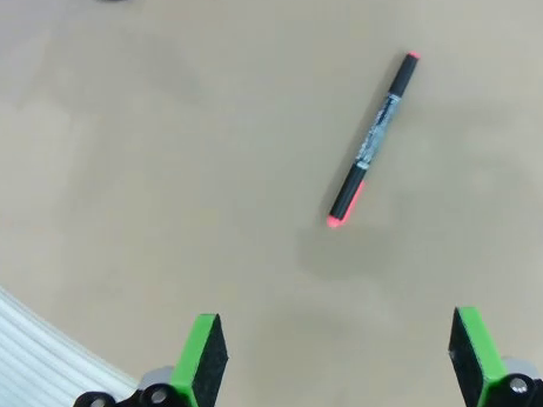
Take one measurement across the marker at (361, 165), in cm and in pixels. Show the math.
Physical size ≈ 13.7 cm
Opposite edges: (332, 227), (415, 53)
Size in the image = √((415 - 332)² + (227 - 53)²) = 193 px
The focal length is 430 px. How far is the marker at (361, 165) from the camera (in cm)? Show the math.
Distance from the camera = focal length × physical size / size in the image = 430 × 13.7 / 193 = 30.5 cm
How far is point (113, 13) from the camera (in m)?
0.28
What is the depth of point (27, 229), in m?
0.32
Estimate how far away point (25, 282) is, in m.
0.33
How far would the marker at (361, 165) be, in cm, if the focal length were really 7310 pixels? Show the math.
Distance from the camera = focal length × physical size / size in the image = 7310 × 13.7 / 193 = 518.9 cm
